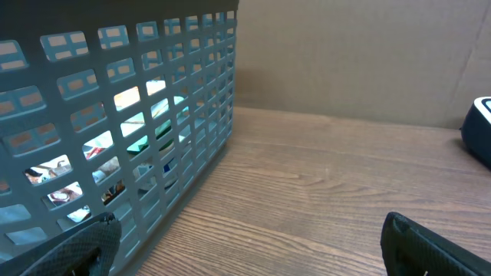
In this picture, the basket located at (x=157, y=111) is left of the gripper or right? Left.
How far in front of the end effector tip, along its axis, is the basket? 17.4 cm.
